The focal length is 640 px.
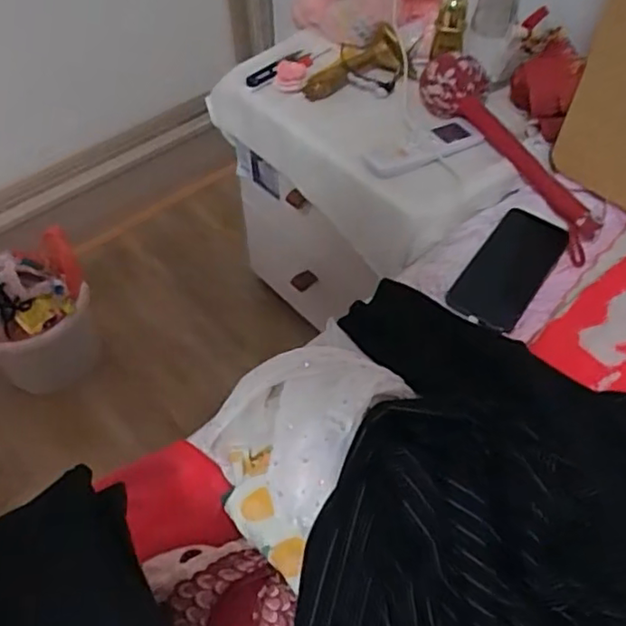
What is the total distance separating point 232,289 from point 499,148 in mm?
637

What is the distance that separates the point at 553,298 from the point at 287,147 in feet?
1.501

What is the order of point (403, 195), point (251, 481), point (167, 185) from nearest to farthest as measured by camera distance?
point (251, 481) → point (403, 195) → point (167, 185)

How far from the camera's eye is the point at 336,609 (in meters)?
0.439

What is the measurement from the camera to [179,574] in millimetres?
511

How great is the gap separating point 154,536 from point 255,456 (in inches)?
4.19

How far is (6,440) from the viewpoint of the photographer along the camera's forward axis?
1.122m

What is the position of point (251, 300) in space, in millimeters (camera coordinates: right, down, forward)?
(-123, -25, 1282)

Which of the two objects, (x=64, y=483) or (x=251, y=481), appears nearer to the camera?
(x=64, y=483)

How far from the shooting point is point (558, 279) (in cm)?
71.5

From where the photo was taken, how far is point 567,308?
66.6 cm

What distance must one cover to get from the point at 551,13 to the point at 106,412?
92.8 centimetres

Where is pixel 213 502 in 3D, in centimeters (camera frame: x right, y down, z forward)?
(-8.8, 16.8, 56.3)

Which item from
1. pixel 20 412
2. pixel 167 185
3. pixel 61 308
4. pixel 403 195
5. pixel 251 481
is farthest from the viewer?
pixel 167 185

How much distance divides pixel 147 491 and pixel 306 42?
755mm

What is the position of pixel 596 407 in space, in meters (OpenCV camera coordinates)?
(0.240, 0.080, 0.537)

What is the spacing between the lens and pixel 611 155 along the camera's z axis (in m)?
0.758

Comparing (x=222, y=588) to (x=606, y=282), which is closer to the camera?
(x=222, y=588)

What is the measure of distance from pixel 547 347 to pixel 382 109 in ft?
1.533

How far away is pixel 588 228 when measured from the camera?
723mm

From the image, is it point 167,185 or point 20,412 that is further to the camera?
point 167,185

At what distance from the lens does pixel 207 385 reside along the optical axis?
109.4 centimetres

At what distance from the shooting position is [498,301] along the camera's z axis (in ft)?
2.309
